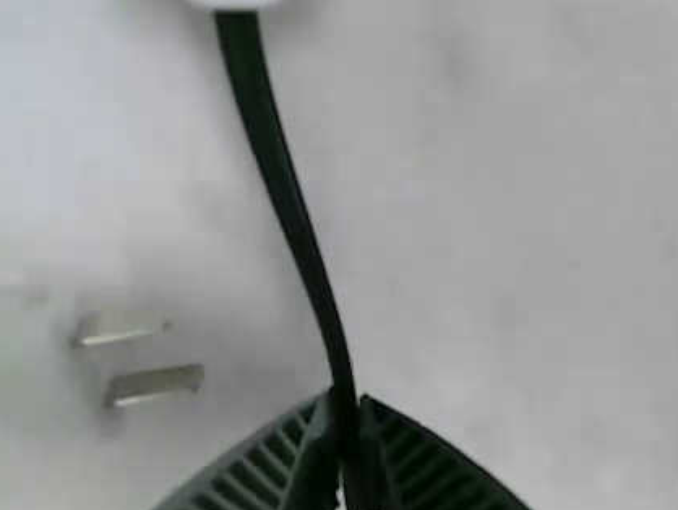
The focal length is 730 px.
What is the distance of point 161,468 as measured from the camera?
0.139 meters

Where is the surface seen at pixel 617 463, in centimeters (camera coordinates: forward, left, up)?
(14.0, -5.5, -4.1)

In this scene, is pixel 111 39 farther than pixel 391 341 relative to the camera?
No

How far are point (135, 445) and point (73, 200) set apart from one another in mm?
49

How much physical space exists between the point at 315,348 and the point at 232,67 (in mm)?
50

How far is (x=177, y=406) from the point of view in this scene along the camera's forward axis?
13.2 cm

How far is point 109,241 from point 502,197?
0.200 feet

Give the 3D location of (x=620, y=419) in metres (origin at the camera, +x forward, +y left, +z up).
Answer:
(0.135, -0.053, -0.031)

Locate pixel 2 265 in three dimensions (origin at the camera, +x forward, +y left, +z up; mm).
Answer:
(117, 52, -2)

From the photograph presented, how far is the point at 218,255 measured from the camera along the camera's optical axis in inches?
4.61

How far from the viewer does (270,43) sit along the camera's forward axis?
101mm

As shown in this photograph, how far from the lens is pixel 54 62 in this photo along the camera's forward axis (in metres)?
0.103

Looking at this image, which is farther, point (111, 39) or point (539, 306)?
point (539, 306)

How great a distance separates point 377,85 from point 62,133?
45 mm

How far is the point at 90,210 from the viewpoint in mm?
113

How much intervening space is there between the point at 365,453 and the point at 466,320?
1.10 inches

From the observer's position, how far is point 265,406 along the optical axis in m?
0.132

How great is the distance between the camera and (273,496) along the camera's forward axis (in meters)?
0.098

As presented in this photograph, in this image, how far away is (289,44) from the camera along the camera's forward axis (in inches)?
3.99
